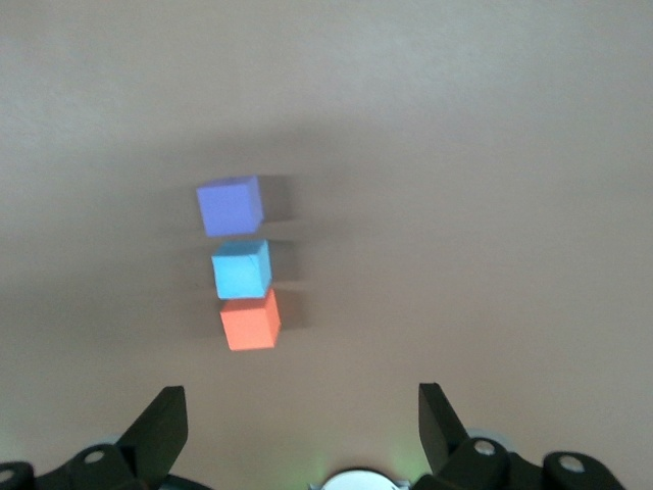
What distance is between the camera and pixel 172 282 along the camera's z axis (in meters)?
0.585

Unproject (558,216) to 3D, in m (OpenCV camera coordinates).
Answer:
(0.305, -0.039, 0.521)

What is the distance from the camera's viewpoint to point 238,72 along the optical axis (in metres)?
0.474

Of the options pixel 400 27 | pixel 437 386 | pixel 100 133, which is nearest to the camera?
pixel 437 386

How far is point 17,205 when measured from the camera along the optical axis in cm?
55.0

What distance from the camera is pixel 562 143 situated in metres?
0.487

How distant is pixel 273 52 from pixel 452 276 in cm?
37.5

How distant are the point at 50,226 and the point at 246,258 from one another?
0.300 metres

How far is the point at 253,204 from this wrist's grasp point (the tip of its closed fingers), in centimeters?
35.8

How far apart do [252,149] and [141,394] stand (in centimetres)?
46.4

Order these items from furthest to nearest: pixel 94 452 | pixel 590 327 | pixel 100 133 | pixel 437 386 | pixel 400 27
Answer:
pixel 590 327 > pixel 100 133 > pixel 400 27 > pixel 437 386 > pixel 94 452

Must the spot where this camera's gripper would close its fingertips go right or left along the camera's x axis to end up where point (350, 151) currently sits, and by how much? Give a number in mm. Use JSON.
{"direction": "right", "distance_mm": 38}

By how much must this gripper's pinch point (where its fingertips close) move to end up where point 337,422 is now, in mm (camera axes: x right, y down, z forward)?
(25, 240, 508)

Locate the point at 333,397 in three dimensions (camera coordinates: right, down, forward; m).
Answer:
(0.007, 0.250, 0.652)

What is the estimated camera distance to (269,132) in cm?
49.8

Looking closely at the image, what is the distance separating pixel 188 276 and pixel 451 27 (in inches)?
18.63

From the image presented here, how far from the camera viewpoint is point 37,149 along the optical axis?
0.519 meters

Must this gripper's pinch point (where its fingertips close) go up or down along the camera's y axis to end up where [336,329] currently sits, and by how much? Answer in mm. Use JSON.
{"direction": "down", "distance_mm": 66}

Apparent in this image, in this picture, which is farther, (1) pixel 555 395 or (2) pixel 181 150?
(1) pixel 555 395

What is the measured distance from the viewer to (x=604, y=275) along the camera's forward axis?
54.9cm

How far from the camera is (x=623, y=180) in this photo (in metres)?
0.500

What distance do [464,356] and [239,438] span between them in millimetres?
415

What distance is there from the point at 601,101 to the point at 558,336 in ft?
1.089

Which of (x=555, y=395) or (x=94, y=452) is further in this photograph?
(x=555, y=395)

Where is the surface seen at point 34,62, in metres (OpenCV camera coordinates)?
(-0.361, -0.225, 0.480)

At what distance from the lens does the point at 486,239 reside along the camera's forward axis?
0.538 meters

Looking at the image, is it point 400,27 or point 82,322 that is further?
point 82,322
